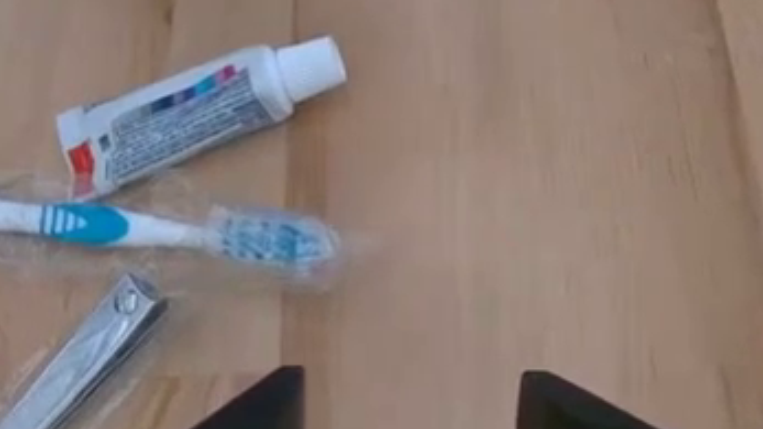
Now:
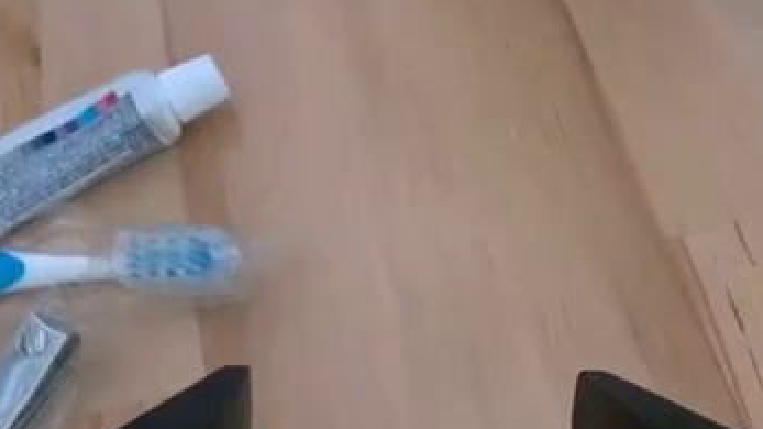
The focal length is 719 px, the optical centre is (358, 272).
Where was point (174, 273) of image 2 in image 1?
[262, 257]
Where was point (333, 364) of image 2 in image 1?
[403, 369]
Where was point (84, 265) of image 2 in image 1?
[182, 233]
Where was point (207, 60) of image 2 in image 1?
[328, 42]
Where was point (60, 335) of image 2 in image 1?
[149, 301]
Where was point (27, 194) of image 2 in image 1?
[140, 155]
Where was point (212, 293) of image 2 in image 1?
[294, 281]
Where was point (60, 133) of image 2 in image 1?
[178, 99]
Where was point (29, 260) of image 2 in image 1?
[134, 221]
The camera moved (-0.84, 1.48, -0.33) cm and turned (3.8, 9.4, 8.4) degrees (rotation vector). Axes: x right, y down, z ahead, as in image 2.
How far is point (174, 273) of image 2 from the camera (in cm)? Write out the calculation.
Match in image 1: (262, 257)
Lens distortion: small
Without the rotation = (262, 257) rotated by (-3.8, -9.4, -8.4) degrees = (141, 329)
Shift in y = 329 - 273 = 56 px
Pixels from centre = 329 - 272 = 57 px
Depth = (focal length × move down - pixels from centre × move ahead) / shift = (719 × 1.48 - 57 × (-0.33)) / 56 = (1064.12 - (-18.81)) / 56 = 1082.93 / 56 = 19.3 cm
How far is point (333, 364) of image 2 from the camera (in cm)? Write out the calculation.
Match in image 1: (403, 369)
Lens distortion: small
Without the rotation = (403, 369) rotated by (-3.8, -9.4, -8.4) degrees = (302, 419)
Shift in y = 419 - 364 = 55 px
Pixels from centre = 419 - 272 = 147 px
Depth = (focal length × move down - pixels from centre × move ahead) / shift = (719 × 1.48 - 147 × (-0.33)) / 55 = (1064.12 - (-48.51)) / 55 = 1112.63 / 55 = 20.2 cm
